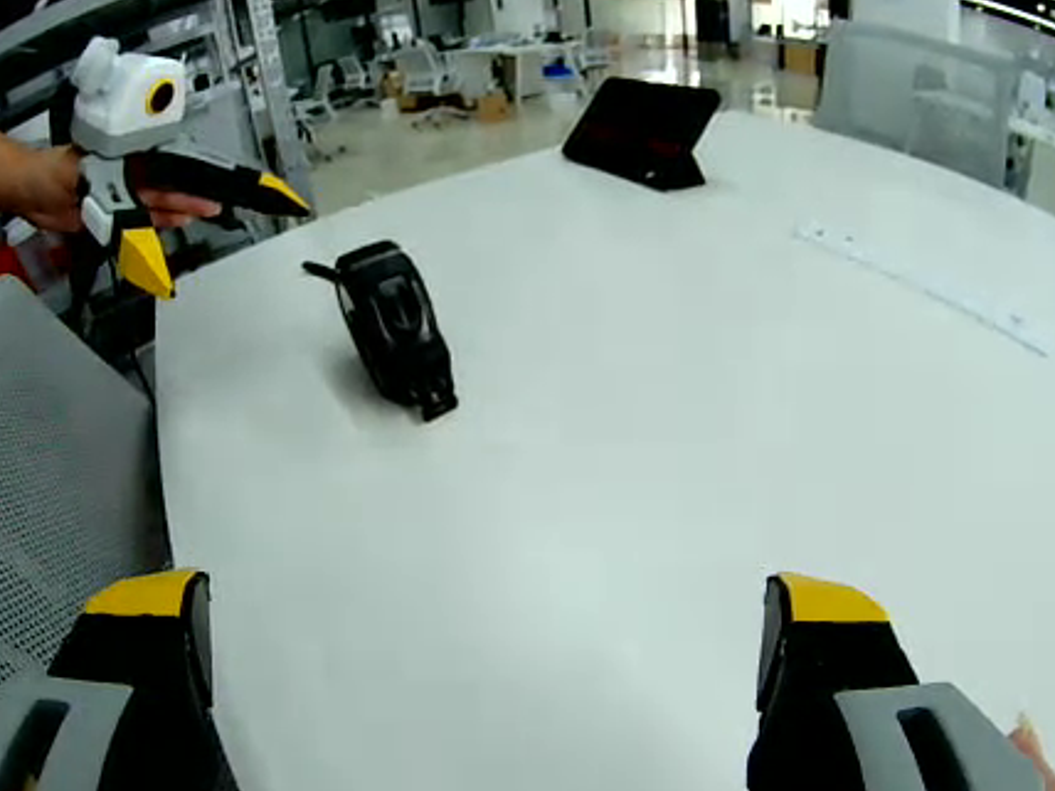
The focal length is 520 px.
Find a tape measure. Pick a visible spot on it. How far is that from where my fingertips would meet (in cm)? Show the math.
Where the fingertips would meet: at (504, 557), depth ~ 12.5 cm
Tape measure: at (395, 326), depth ~ 30.0 cm
Forward = object depth - fingertip depth = 30.0 - 12.5 = 17.5 cm
Right of the fingertips ~ -5.8 cm
Down from the fingertips ~ -5.8 cm
Straight-line distance = sqrt(forward**2 + right**2 + down**2) = sqrt(17.5**2 + (-5.8)**2 + (-5.8)**2) = 19.3 cm
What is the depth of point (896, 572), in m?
0.162
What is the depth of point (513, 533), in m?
0.226
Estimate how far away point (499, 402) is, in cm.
30.4
